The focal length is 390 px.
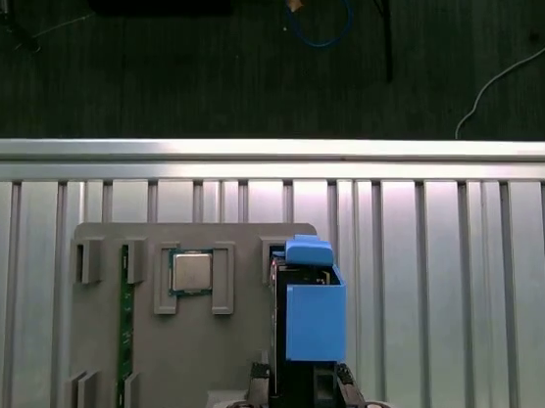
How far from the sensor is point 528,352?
0.335 meters

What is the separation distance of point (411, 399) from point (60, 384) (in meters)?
0.300

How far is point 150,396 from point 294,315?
9.94 inches

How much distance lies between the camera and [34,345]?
323 millimetres

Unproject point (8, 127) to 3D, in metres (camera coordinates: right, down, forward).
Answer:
(-0.797, -0.231, 1.173)

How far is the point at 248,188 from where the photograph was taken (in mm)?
344

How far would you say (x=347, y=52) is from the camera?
4.026 feet

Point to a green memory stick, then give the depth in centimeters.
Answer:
(123, 317), 30.4 centimeters

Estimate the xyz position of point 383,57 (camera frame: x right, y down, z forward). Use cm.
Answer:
(35.3, -46.7, 123.2)

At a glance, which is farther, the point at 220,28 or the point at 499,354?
the point at 220,28

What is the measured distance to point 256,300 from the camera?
1.067 ft

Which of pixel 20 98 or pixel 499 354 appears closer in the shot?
pixel 499 354

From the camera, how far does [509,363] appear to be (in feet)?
1.105

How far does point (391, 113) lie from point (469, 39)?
373 mm

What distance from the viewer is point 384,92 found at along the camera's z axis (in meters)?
1.220

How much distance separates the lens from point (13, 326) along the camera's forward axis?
1.065 feet

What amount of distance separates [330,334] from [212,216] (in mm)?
230

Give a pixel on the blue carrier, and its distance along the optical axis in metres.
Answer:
[312,311], 0.124 metres

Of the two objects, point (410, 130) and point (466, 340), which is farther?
point (410, 130)

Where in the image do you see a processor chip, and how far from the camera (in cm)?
(191,270), 31.9 cm
